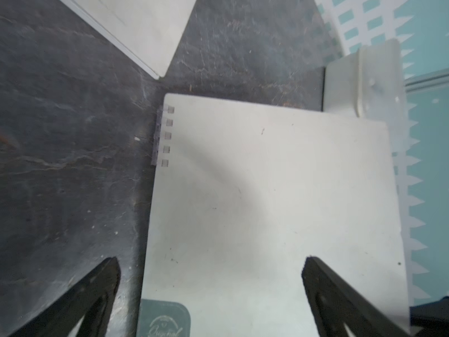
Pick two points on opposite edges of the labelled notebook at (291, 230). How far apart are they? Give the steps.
Physical size: about 19.3 cm
Endpoints: (150, 214), (402, 243)
Apparent size = sqrt((402 - 150)^2 + (243 - 214)^2) = 254 px
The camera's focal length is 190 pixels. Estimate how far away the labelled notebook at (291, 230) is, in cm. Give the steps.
Depth = focal length * physical size / apparent size = 190 * 19.3 / 254 = 14.4 cm
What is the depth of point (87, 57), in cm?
12.0
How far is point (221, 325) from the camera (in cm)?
12.8
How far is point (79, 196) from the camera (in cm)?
11.4
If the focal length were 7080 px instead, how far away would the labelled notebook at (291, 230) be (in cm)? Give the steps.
Depth = focal length * physical size / apparent size = 7080 * 19.3 / 254 = 538.0 cm
